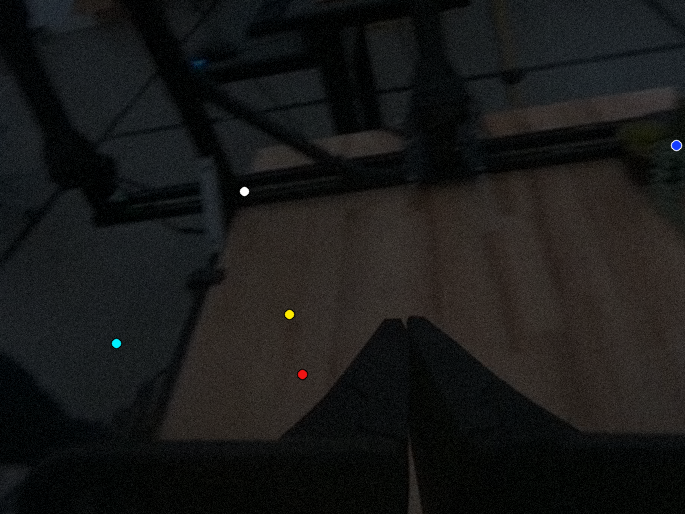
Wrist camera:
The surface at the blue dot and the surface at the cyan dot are 1.94 meters apart.
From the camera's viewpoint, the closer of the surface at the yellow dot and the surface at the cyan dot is the surface at the yellow dot.
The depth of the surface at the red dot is 0.58 meters.
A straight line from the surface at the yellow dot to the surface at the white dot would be 0.30 meters long.
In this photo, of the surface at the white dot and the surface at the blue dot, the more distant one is the surface at the white dot.
